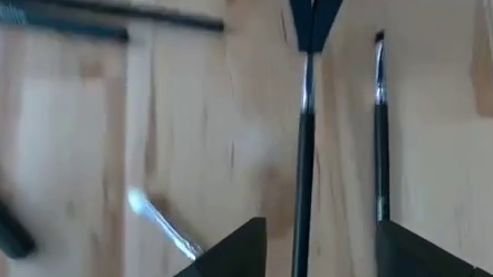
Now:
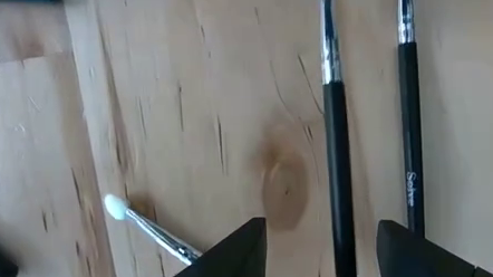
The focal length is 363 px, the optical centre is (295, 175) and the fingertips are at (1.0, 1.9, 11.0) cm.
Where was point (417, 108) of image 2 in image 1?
[386, 151]
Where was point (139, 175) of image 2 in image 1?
[161, 178]
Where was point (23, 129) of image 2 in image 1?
[72, 129]
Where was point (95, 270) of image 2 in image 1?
[106, 255]
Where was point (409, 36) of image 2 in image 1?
[382, 99]
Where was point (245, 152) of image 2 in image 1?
[251, 169]
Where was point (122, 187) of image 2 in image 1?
[145, 186]
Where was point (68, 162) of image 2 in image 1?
[103, 161]
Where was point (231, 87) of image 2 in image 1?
[246, 120]
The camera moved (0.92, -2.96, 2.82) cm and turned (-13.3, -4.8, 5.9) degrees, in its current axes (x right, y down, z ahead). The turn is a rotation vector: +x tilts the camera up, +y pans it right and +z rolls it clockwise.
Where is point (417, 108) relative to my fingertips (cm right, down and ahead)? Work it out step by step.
Same point in image 1: (386, 151)
Lens distortion: small
Corrected for the turn = (386, 151) rotated by (13.3, 4.8, -5.9) degrees = (417, 50)
Parallax in y = 50 − 108 = -58 px
Pixels from centre = 50 − 175 = -125 px
Depth = (focal length × move down − pixels from centre × move ahead) ÷ parallax = (363 × (-2.96) − (-125) × 2.82) ÷ (-58) = (-1074.48 − (-352.5)) ÷ (-58) = -721.98 ÷ (-58) = 12.4 cm
Right of the camera = (x − centre x) × depth ÷ focal length = (417 − 295) × 12.4 ÷ 363 = 4.2 cm
Down from the camera = (y − centre y) × depth ÷ focal length = (108 − 175) × 12.4 ÷ 363 = -2.3 cm
From the fingertips = (right, down, depth) − fingertips = (4.2, -2.3, 12.4) − (1.0, 1.9, 11.0) = (3.2, -4.2, 1.4) cm
Between the fingers? no
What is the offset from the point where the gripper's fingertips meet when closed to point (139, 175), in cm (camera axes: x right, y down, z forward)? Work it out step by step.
Same point in image 1: (161, 178)
Lens distortion: small
Corrected for the turn = (161, 178) rotated by (13.3, 4.8, -5.9) degrees = (189, 106)
Parallax in y = 106 − 175 = -69 px
Pixels from centre = 106 − 175 = -69 px
Depth = (focal length × move down − pixels from centre × move ahead) ÷ parallax = (363 × (-2.96) − (-69) × 2.82) ÷ (-69) = (-1074.48 − (-194.58)) ÷ (-69) = -879.9 ÷ (-69) = 12.8 cm
Right of the camera = (x − centre x) × depth ÷ focal length = (139 − 295) × 12.8 ÷ 363 = -5.5 cm
Down from the camera = (y − centre y) × depth ÷ focal length = (175 − 175) × 12.8 ÷ 363 = 0.0 cm
From the fingertips = (right, down, depth) − fingertips = (-5.5, 0.0, 12.8) − (1.0, 1.9, 11.0) = (-6.5, -1.9, 1.8) cm
Between the fingers? no
